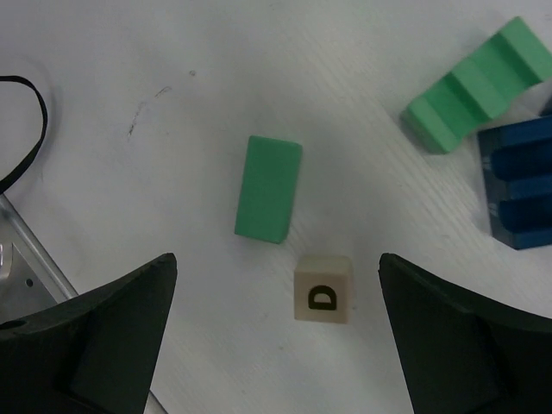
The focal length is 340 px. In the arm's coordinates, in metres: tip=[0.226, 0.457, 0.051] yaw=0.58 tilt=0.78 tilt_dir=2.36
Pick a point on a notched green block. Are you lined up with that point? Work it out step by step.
Notched green block: pixel (479, 86)
Where the gripper would land if lowered vertically: (298, 232)
Offset right in the picture: about 0.085 m
Offset up in the picture: about 0.073 m
Picture right, in the arm's axes = (cos(yaw), sin(yaw)) = (cos(0.58), sin(0.58)) = (0.836, 0.548)
Picture up, in the arm's axes = (-sin(yaw), cos(yaw)) = (-0.548, 0.836)
Move = offset right * picture right + offset up * picture up = 0.085 * (0.836, 0.548) + 0.073 * (-0.548, 0.836) = (0.031, 0.108) m
New position = tip + move = (0.226, 0.457) + (0.031, 0.108) = (0.257, 0.565) m
Distance to move = sqrt(0.031^2 + 0.108^2) = 0.112 m
Lined up (within 0.02 m)? 0.112 >= 0.02, so no
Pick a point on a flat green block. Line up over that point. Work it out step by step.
Flat green block: pixel (268, 188)
Where the gripper would land if lowered vertically: (298, 232)
Offset right in the picture: about -0.014 m
Offset up in the picture: about 0.026 m
Picture right, in the arm's axes = (cos(yaw), sin(yaw)) = (cos(0.58), sin(0.58)) = (0.836, 0.548)
Picture up, in the arm's axes = (-sin(yaw), cos(yaw)) = (-0.548, 0.836)
Move = offset right * picture right + offset up * picture up = -0.014 * (0.836, 0.548) + 0.026 * (-0.548, 0.836) = (-0.026, 0.014) m
New position = tip + move = (0.226, 0.457) + (-0.026, 0.014) = (0.200, 0.471) m
Distance to move = sqrt((-0.026)^2 + 0.014^2) = 0.030 m
Lined up before moving (within 0.02 m)? 0.030 >= 0.02, so no
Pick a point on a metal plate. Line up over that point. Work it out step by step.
Metal plate: pixel (17, 259)
Where the gripper would land if lowered vertically: (298, 232)
Offset right in the picture: about -0.202 m
Offset up in the picture: about -0.025 m
Picture right, in the arm's axes = (cos(yaw), sin(yaw)) = (cos(0.58), sin(0.58)) = (0.836, 0.548)
Picture up, in the arm's axes = (-sin(yaw), cos(yaw)) = (-0.548, 0.836)
Move = offset right * picture right + offset up * picture up = -0.202 * (0.836, 0.548) + (-0.025) * (-0.548, 0.836) = (-0.155, -0.132) m
New position = tip + move = (0.226, 0.457) + (-0.155, -0.132) = (0.071, 0.325) m
Distance to move = sqrt((-0.155)^2 + (-0.132)^2) = 0.204 m
Lined up before moving (within 0.02 m)? 0.204 >= 0.02, so no
